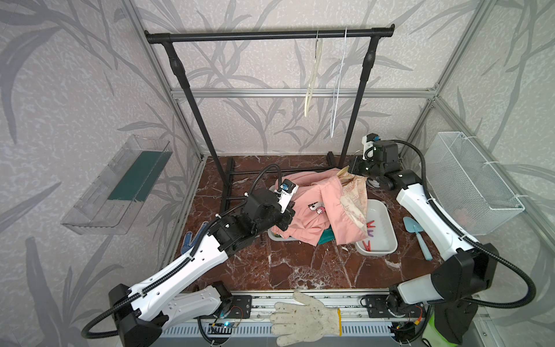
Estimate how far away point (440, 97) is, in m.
0.958
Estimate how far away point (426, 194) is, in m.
0.520
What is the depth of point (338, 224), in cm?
73.9
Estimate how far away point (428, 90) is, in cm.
95.1
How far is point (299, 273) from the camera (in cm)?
82.5
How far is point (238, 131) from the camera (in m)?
1.143
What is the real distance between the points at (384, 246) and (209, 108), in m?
1.015
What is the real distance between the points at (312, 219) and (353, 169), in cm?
23.0
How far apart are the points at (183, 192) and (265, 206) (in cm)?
78.4
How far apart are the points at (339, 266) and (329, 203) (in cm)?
30.4
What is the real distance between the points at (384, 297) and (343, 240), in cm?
25.4
